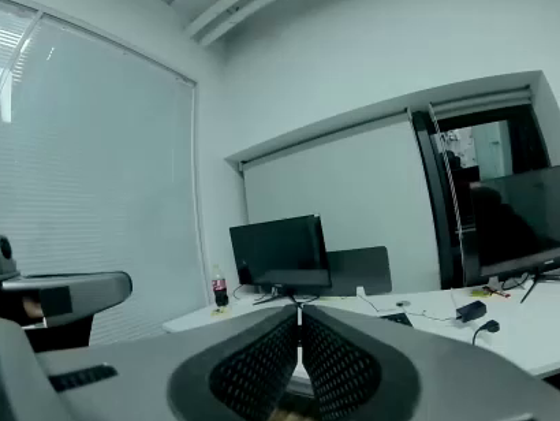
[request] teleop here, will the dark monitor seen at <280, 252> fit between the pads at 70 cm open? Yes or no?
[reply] yes
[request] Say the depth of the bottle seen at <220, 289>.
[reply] As far as I can tell, the bottle seen at <220, 289> is 117.3 cm from the camera.
